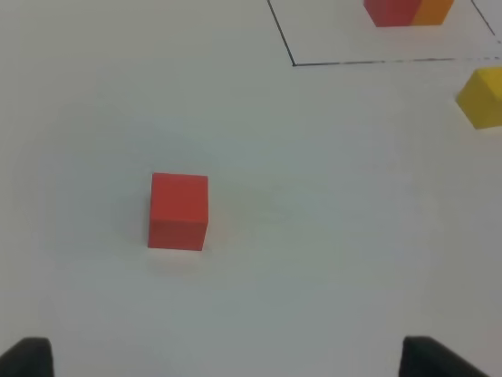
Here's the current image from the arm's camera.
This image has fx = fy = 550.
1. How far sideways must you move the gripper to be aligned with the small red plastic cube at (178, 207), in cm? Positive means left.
+2.8
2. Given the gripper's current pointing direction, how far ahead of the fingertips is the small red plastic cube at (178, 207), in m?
0.245
